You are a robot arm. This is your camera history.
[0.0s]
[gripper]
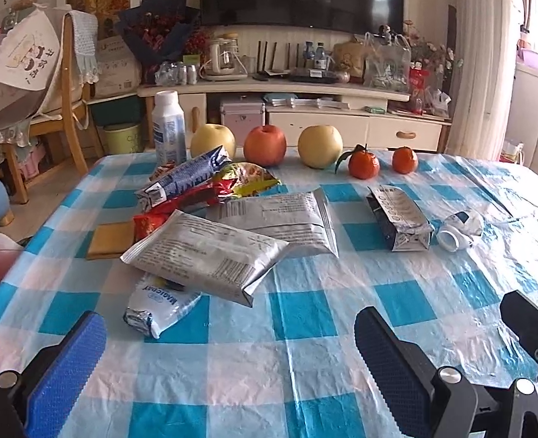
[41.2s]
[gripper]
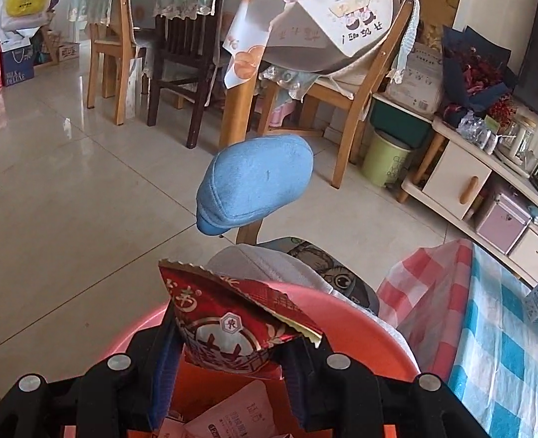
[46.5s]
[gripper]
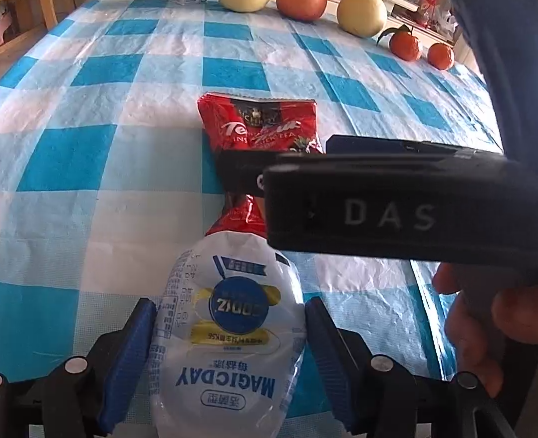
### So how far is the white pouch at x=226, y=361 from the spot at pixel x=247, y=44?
31.0 cm

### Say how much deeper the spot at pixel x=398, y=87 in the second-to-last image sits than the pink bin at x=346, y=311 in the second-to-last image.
111.4 cm

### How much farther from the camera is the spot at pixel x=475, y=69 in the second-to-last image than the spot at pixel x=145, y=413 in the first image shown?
84.1 cm

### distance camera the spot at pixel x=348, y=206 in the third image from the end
44.5 cm

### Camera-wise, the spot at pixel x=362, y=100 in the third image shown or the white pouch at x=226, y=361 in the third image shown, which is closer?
the white pouch at x=226, y=361 in the third image shown

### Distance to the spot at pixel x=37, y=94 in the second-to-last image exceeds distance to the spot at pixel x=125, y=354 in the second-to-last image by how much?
151.9 cm

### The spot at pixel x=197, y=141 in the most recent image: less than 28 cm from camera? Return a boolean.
true

